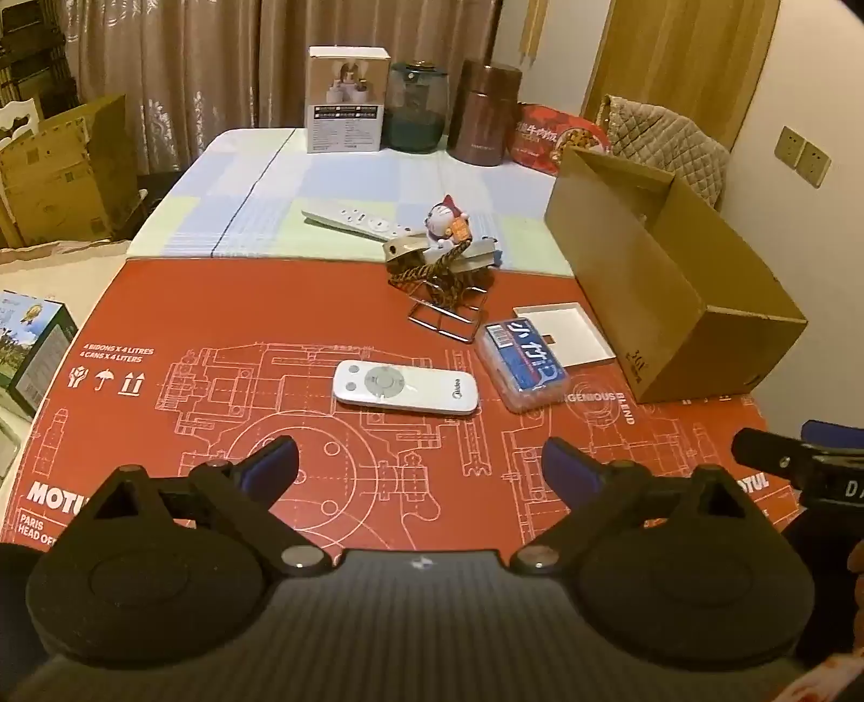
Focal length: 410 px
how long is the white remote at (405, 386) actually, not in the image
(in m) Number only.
0.120
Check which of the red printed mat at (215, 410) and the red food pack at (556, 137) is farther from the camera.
red food pack
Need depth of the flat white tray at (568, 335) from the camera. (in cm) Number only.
41.4
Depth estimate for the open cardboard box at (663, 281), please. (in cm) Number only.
31.8
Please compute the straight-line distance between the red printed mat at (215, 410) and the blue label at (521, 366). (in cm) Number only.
25.9
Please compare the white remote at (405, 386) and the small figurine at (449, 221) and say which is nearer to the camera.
white remote
